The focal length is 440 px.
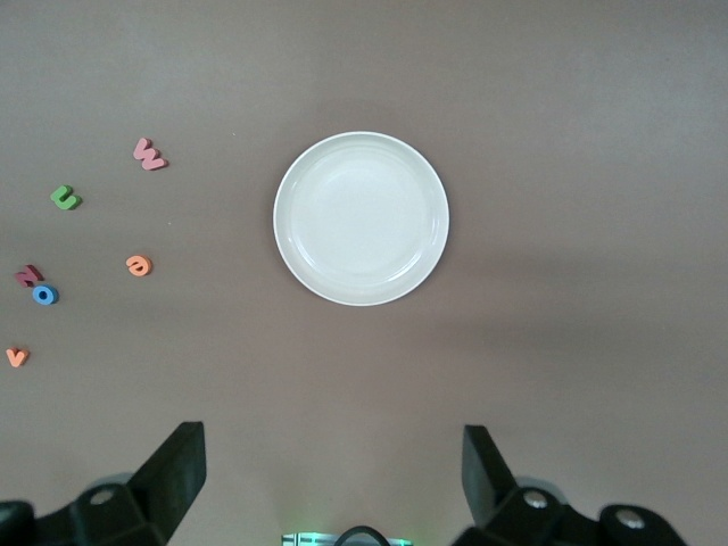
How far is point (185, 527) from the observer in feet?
2.146

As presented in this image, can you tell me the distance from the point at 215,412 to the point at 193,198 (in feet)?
0.948

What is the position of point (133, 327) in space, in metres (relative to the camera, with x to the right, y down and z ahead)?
(-0.301, 0.067, 0.564)

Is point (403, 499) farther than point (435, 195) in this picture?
Yes

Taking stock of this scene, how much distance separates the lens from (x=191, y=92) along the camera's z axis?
485 millimetres

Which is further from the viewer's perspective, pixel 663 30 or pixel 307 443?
pixel 307 443

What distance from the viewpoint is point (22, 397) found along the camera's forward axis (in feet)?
1.950

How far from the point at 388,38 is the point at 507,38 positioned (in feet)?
0.419

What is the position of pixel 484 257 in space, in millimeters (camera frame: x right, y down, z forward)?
(142, -21, 533)

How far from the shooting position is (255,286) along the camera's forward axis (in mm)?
547

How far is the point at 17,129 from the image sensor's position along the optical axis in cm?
49.7

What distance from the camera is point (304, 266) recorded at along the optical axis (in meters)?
0.526

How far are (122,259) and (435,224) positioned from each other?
1.257 ft

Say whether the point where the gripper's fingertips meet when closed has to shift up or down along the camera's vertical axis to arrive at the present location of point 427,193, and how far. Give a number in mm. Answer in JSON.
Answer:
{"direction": "up", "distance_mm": 152}

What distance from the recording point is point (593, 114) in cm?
48.7

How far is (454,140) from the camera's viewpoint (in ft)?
1.630

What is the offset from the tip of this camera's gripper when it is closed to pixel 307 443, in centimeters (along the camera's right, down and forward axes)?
(-7.1, 17.4, 44.5)

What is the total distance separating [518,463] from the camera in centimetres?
61.4

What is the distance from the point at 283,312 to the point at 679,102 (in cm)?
51.5

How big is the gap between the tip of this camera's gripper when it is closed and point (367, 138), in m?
0.377

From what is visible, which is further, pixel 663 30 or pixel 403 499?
pixel 403 499

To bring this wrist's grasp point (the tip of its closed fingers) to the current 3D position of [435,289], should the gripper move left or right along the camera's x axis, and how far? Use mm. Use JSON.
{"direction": "right", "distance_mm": 95}

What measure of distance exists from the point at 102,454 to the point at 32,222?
0.333 m

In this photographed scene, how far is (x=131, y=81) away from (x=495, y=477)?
1.777ft

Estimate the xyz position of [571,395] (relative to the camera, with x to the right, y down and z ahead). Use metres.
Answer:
(0.273, 0.161, 0.583)
